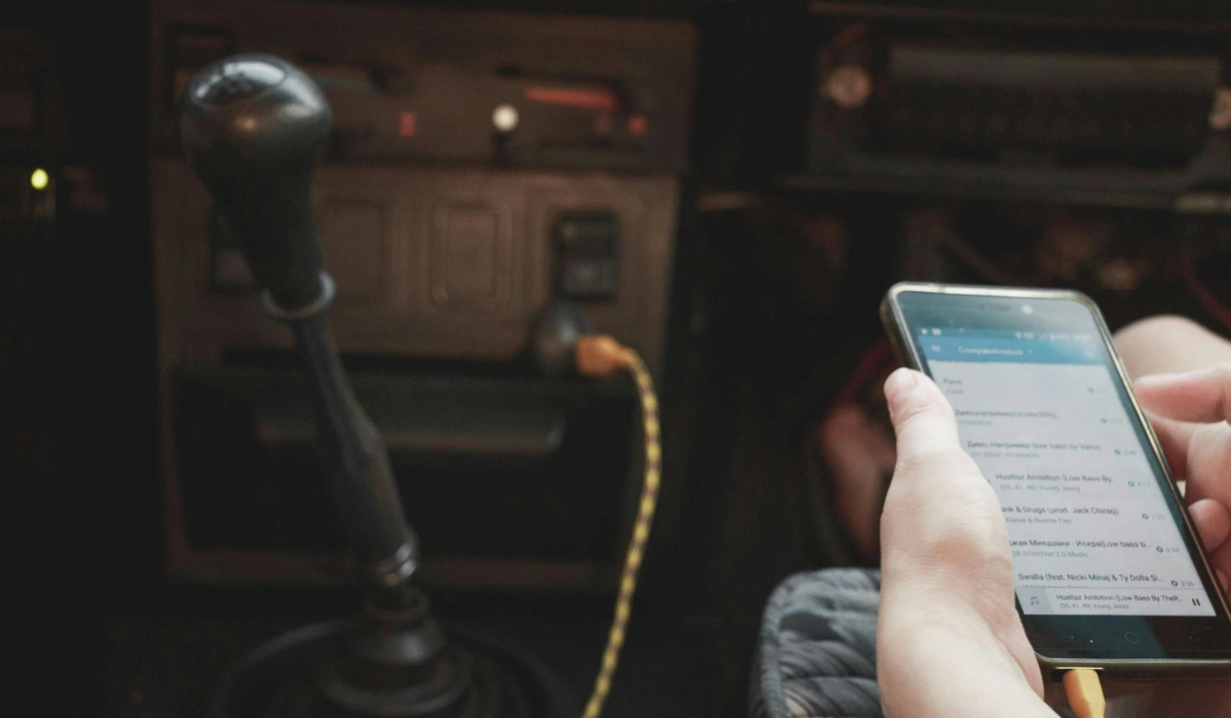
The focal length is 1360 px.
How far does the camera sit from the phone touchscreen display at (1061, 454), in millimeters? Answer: 451 mm
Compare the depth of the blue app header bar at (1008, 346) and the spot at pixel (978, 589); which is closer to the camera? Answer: the spot at pixel (978, 589)
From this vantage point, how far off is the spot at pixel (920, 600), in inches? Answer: 14.6 in
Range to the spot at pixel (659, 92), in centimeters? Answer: 67.8 cm
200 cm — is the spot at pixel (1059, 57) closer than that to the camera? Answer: yes
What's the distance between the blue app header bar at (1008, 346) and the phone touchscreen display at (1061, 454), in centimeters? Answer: 4.3 cm
